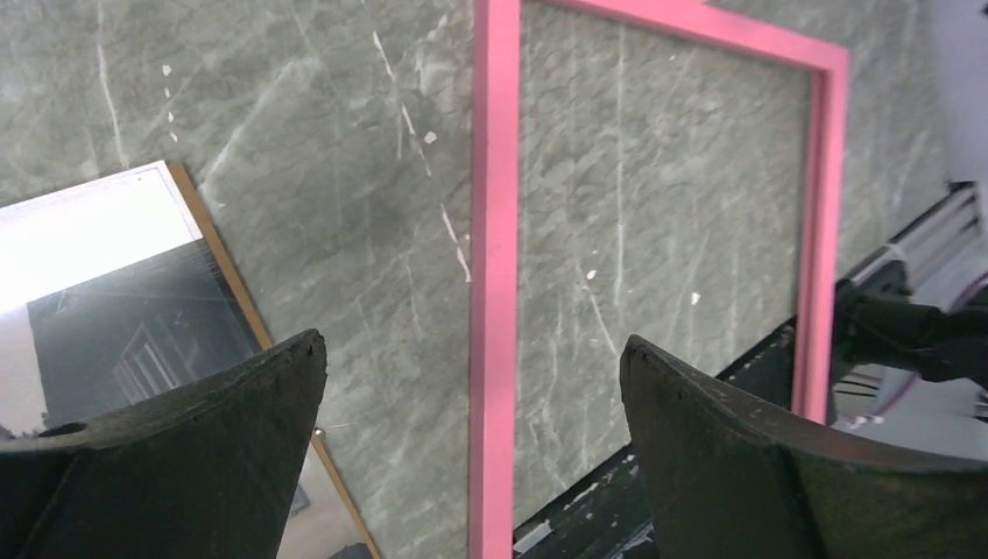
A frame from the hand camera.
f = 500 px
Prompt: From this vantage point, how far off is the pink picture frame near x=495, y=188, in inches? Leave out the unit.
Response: 11.2

